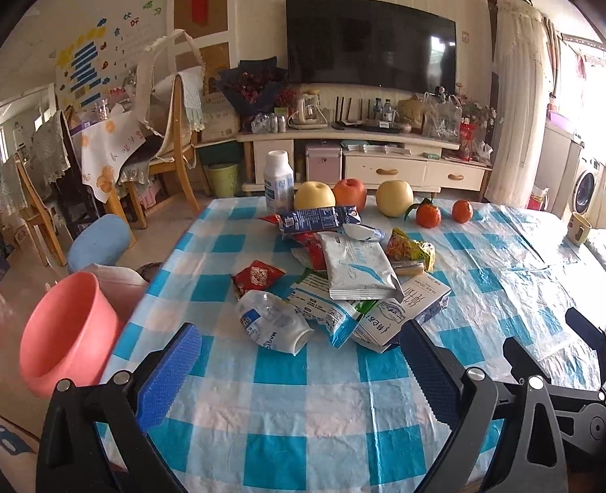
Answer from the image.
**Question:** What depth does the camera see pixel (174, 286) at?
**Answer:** Its depth is about 0.341 m.

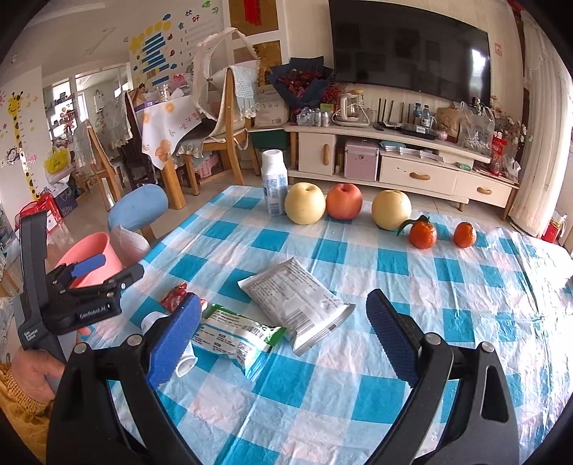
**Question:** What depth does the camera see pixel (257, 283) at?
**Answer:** Its depth is about 0.305 m.

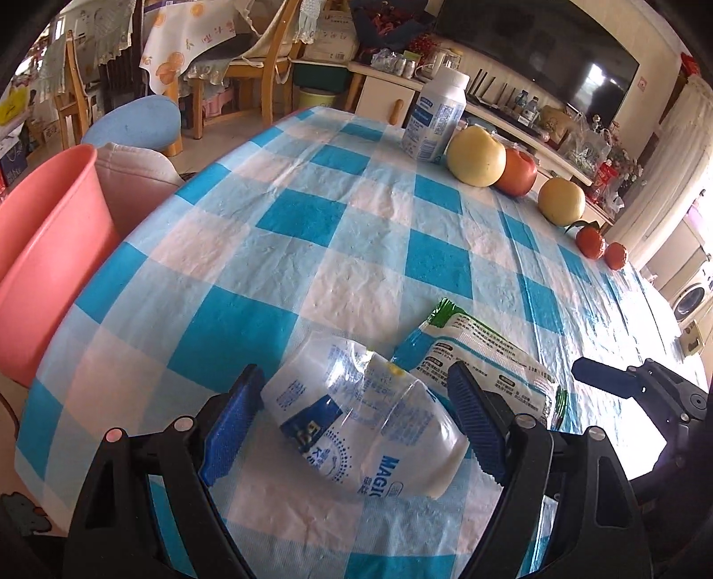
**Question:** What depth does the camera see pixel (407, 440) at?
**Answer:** Its depth is about 0.103 m.

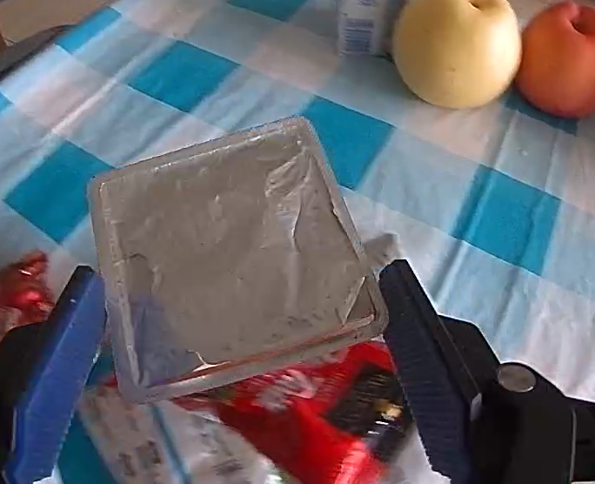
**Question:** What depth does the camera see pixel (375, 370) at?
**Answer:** Its depth is about 0.195 m.

